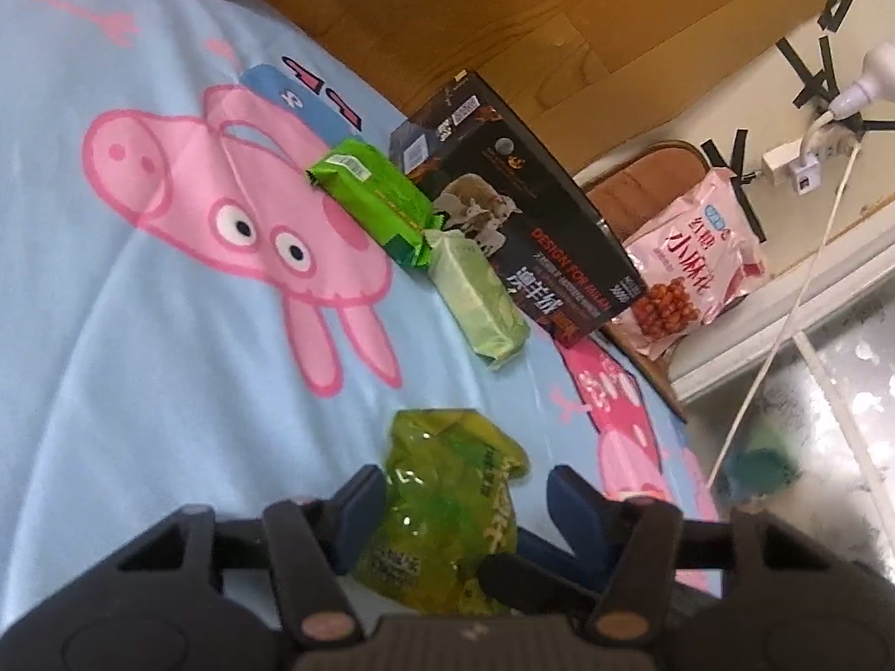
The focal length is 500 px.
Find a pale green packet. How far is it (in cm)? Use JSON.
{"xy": [476, 298], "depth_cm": 24.6}
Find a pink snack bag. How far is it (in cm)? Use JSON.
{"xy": [690, 264], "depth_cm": 52.1}
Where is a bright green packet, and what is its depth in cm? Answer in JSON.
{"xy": [376, 197], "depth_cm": 22.3}
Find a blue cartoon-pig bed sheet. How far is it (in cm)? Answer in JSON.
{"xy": [63, 371], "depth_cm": 8.7}
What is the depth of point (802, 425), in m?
0.644
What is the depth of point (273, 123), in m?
0.212
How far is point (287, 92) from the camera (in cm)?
24.1
